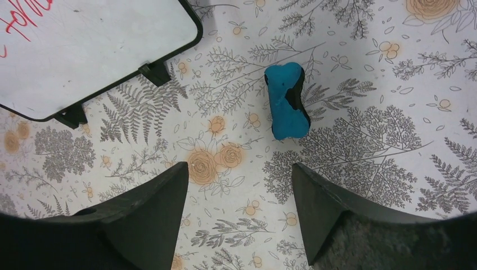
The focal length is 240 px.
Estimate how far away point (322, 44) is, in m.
0.239
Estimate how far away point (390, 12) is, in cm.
21.8
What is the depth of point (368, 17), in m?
0.224
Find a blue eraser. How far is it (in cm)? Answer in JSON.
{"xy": [283, 76], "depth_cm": 23.2}
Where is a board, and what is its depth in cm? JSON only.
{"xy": [76, 43], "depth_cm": 24.7}
